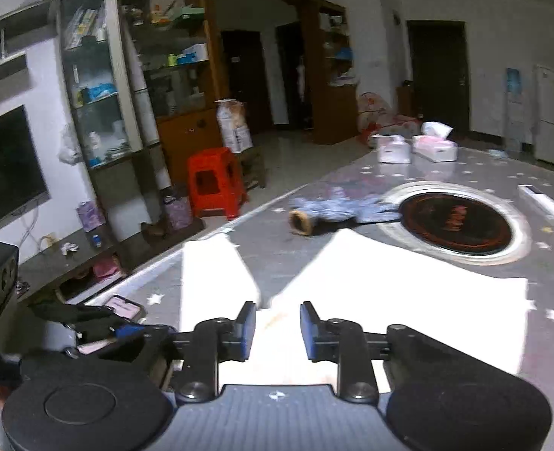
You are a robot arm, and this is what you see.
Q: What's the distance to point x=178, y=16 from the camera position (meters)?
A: Estimated at 1.75 meters.
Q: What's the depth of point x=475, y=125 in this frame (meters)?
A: Its depth is about 3.52 meters.
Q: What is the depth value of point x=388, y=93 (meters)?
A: Estimated at 3.59 meters.
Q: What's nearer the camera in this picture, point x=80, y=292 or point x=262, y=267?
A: Point x=262, y=267 sits closer.
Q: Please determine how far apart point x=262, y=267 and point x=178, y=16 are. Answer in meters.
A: Close to 2.39 meters.
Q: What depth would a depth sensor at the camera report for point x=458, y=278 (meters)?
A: About 0.29 meters.
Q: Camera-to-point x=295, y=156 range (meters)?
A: Close to 3.42 meters.
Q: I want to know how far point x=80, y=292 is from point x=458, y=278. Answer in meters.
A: I get 1.78 meters.
